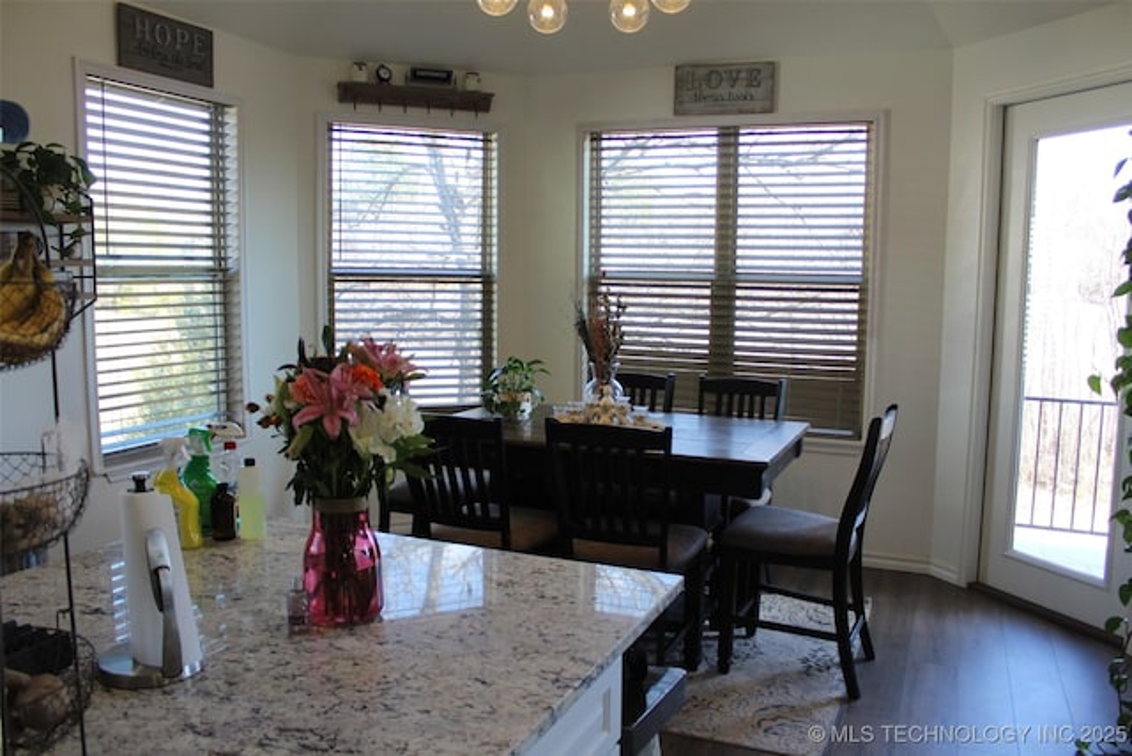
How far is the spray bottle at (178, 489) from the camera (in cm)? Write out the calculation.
Edge pixels: (165, 438), (188, 550)
True size ≈ 23.7 cm
Size in the image = √((188 - 165)² + (550 - 438)²) = 114 px
Focal length ≈ 960 px
Distance from the camera = focal length · true size / size in the image = 960 · 23.7 / 114 = 199.6 cm
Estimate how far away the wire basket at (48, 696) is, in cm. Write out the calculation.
Edge pixels: (40, 625), (40, 755)
True size ≈ 16.4 cm
Size in the image = 755 - 625 = 130 px
Distance from the camera = focal length · true size / size in the image = 960 · 16.4 / 130 = 121.1 cm
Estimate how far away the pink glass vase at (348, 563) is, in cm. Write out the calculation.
Edge pixels: (337, 501), (344, 625)
True size ≈ 21.0 cm
Size in the image = √((344 - 337)² + (625 - 501)²) = 124 px
Distance from the camera = focal length · true size / size in the image = 960 · 21.0 / 124 = 162.6 cm
